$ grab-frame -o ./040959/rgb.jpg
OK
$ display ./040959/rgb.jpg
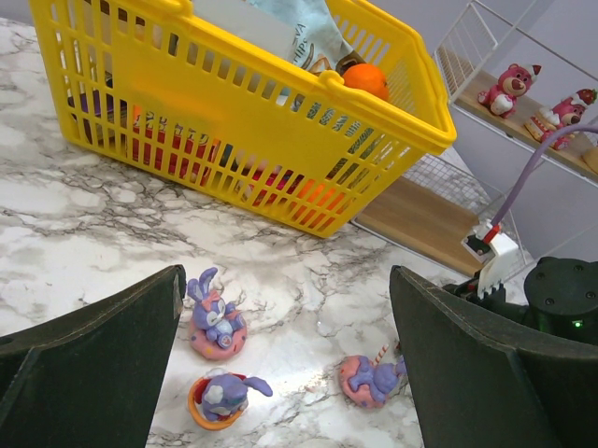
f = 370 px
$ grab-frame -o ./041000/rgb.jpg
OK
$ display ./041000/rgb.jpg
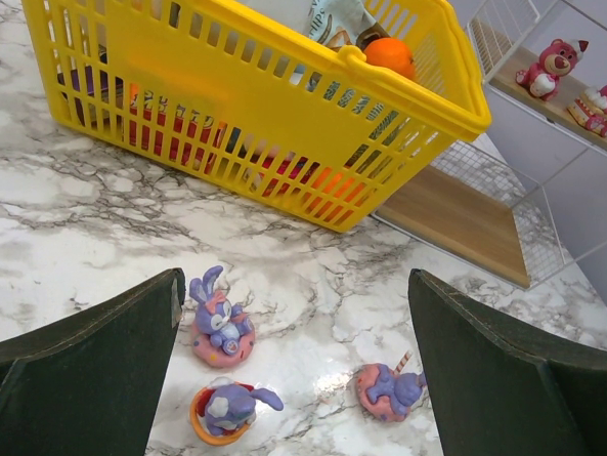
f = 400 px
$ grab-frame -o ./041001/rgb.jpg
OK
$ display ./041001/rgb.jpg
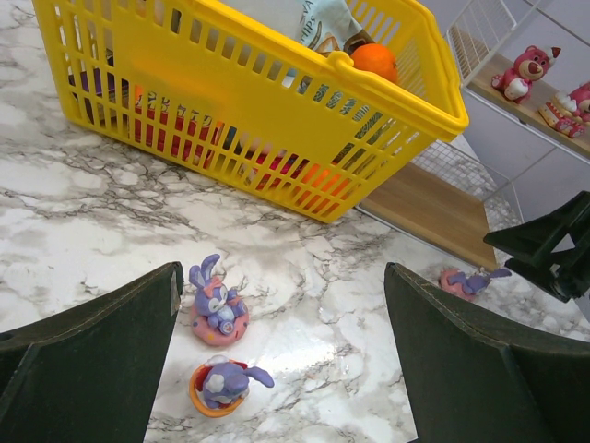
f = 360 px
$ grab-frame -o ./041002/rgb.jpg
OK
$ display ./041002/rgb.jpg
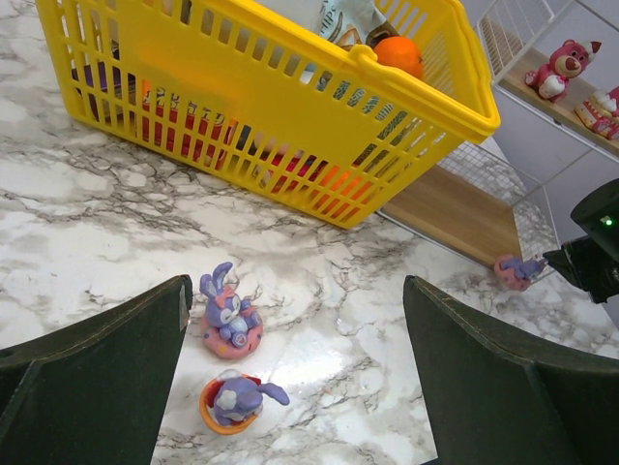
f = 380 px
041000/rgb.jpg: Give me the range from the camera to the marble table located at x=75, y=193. Somewhere near 42.5 cm.
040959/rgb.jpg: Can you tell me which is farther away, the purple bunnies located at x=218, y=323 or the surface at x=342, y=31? The surface at x=342, y=31, by depth.
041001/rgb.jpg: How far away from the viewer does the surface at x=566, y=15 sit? Somewhere near 77.5 cm.
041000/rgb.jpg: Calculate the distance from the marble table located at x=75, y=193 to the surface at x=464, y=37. It comes to 48.8 cm.
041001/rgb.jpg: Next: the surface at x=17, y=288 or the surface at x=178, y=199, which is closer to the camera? The surface at x=17, y=288 is nearer.
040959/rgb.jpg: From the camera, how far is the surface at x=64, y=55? It's roughly 36.5 cm from the lens.
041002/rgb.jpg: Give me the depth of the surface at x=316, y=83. 34.4 cm from the camera.
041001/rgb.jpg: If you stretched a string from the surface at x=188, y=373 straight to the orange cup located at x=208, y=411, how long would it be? Close to 6.0 cm.
